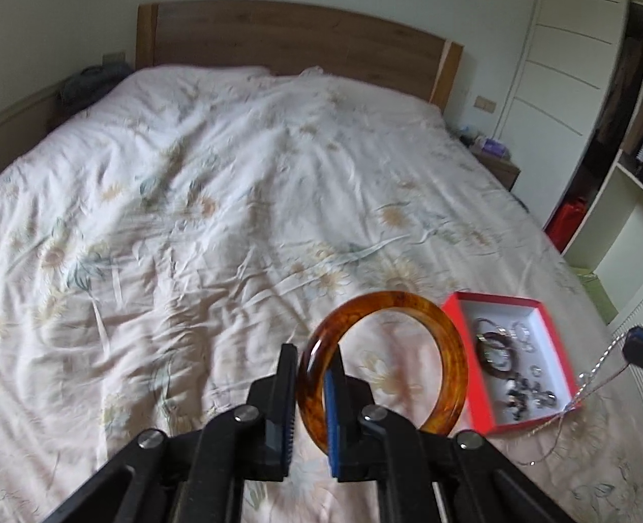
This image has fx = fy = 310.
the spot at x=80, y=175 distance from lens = 538 millimeters
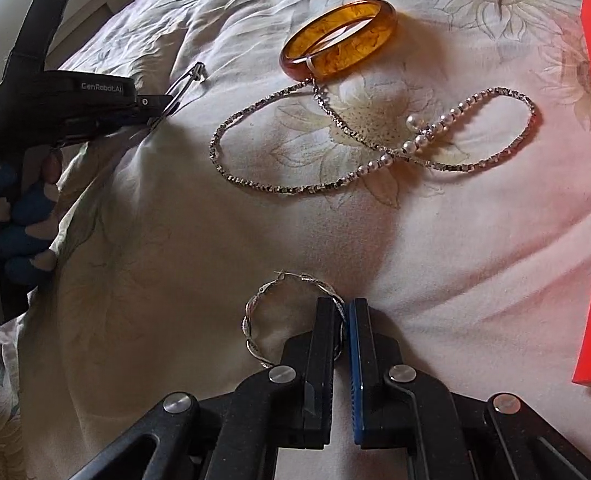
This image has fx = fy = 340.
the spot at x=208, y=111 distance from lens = 193 millimeters
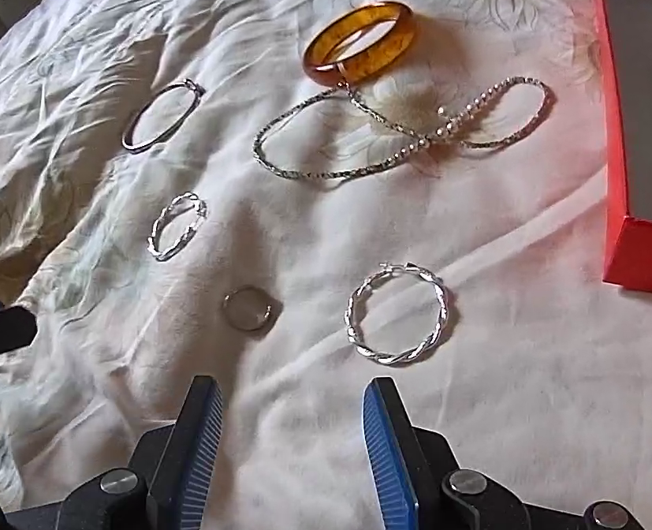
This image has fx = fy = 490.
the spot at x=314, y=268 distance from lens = 207 millimeters
